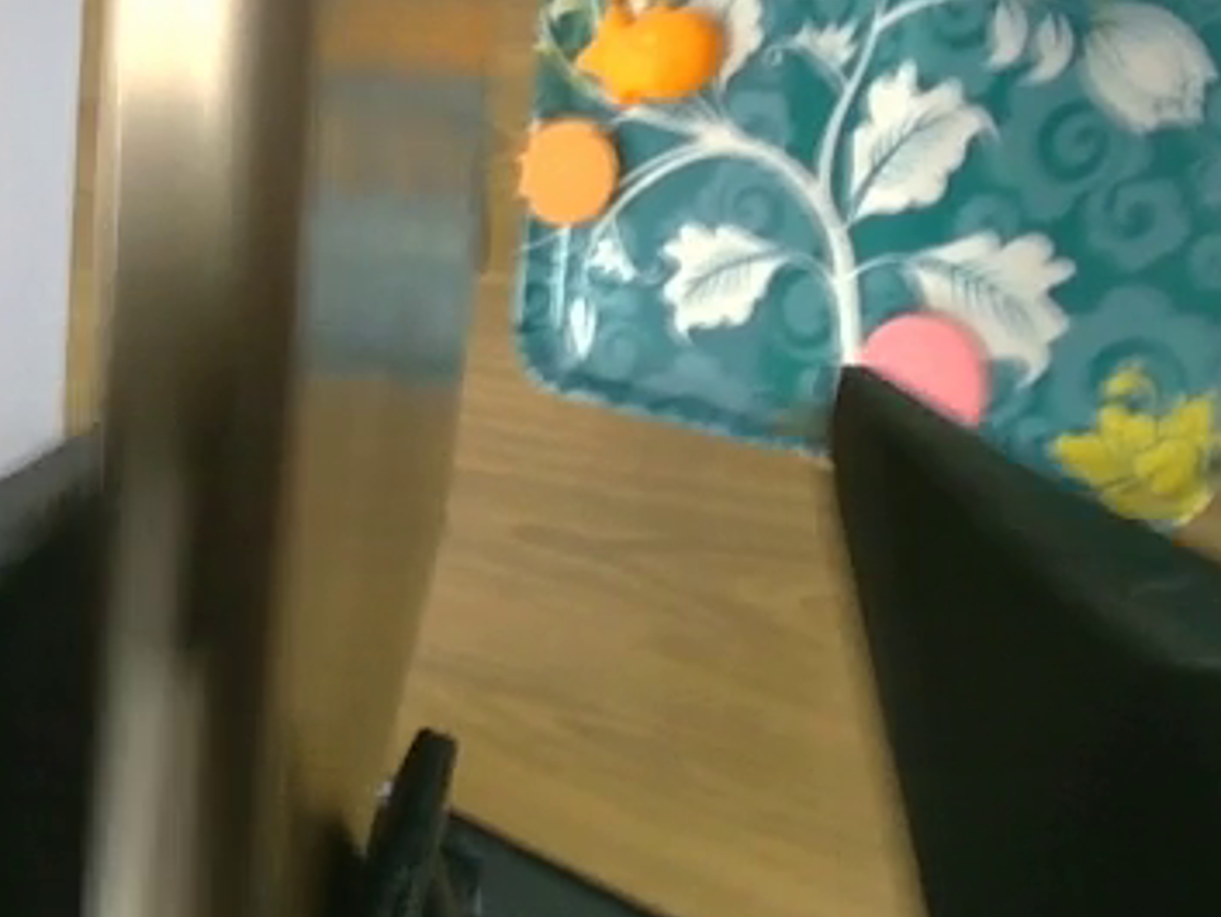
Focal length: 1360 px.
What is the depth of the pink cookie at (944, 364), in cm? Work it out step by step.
True span ≈ 4.2 cm
Edge pixels: (879, 325), (989, 392)
Apparent span = √((989 - 879)² + (392 - 325)²) = 129 px
Distance = focal length × true span / apparent span = 1360 × 4.2 / 129 = 44.3 cm
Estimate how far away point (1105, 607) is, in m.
0.08
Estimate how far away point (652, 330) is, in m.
0.52
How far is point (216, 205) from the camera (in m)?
0.08
